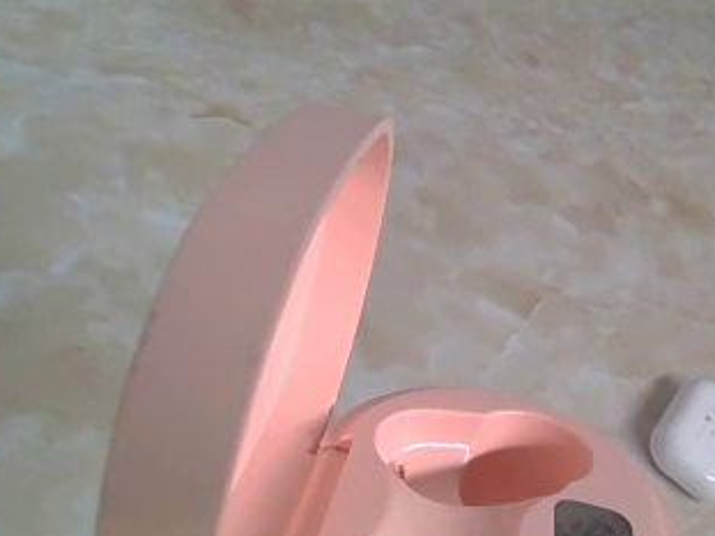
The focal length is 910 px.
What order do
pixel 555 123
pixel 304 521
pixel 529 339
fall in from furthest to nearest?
pixel 555 123 → pixel 529 339 → pixel 304 521

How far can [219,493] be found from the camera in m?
0.063

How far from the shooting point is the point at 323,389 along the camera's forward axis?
105 millimetres

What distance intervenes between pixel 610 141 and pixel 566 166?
0.051 meters

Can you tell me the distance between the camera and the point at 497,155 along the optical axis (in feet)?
1.650

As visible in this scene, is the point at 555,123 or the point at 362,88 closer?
the point at 362,88

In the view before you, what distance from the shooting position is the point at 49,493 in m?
0.304

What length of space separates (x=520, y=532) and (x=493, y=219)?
38.8cm

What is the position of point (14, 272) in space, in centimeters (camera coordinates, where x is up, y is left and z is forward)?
(-0.2, 12.7, 35.6)

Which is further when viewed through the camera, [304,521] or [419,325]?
[419,325]

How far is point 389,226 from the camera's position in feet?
1.436

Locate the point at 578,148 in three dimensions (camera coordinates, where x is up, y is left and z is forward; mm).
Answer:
(71, -132, 534)

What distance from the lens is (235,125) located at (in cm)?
45.0

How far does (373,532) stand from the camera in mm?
84

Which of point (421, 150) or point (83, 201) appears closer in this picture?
point (83, 201)

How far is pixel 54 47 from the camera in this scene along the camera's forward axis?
0.444m

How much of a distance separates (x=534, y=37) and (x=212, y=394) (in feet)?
1.892

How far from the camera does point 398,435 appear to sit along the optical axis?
10.3 centimetres

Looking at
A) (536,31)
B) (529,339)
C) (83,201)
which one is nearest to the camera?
(83,201)

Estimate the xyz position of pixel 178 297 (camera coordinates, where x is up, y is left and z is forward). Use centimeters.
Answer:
(-0.2, 1.2, 6.5)

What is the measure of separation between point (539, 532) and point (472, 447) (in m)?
0.021

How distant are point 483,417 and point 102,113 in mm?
355

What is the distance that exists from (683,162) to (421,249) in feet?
0.746
